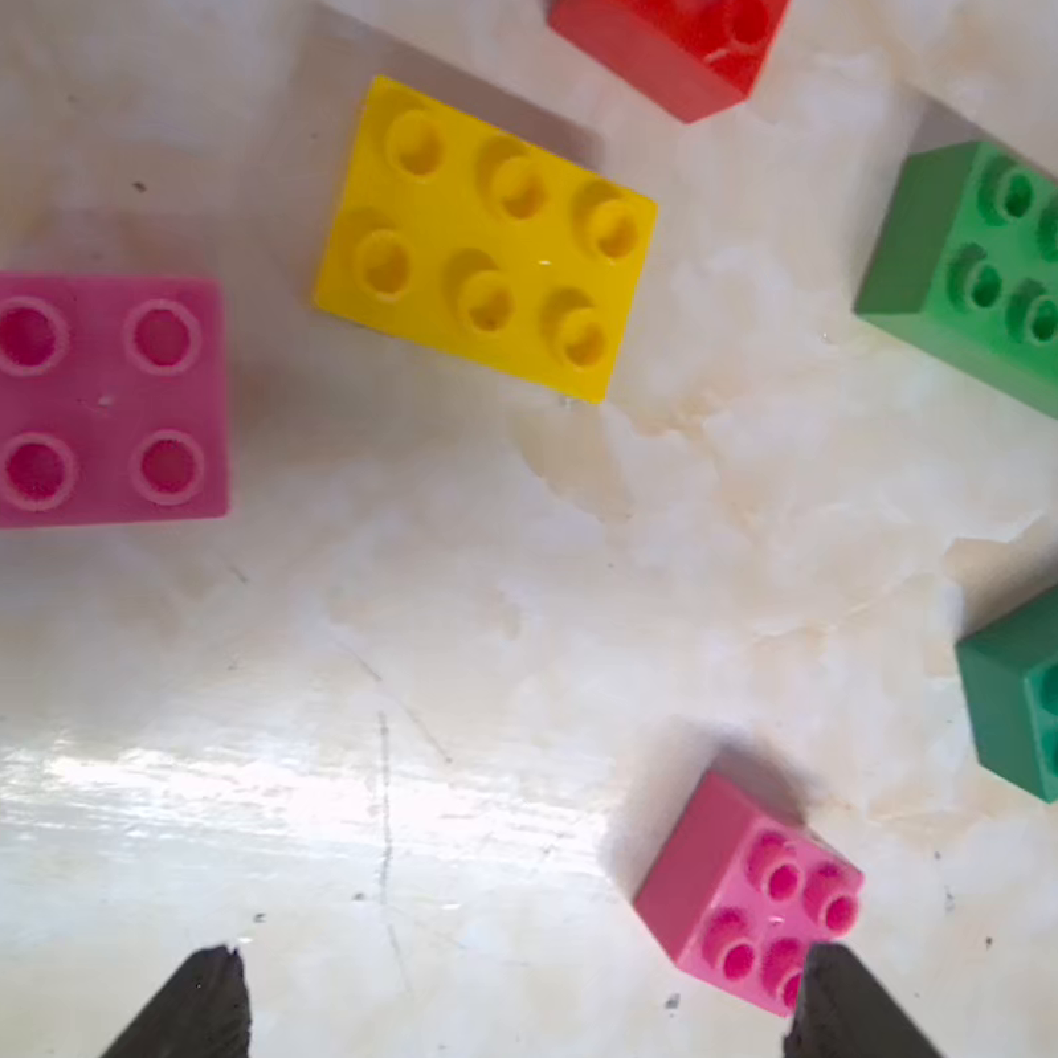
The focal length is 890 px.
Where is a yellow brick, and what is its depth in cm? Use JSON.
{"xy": [486, 254], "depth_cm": 12.8}
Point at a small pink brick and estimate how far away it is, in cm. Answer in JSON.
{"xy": [751, 889], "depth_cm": 16.6}
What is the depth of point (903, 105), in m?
0.17
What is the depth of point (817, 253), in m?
0.17
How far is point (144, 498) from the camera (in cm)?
11.5
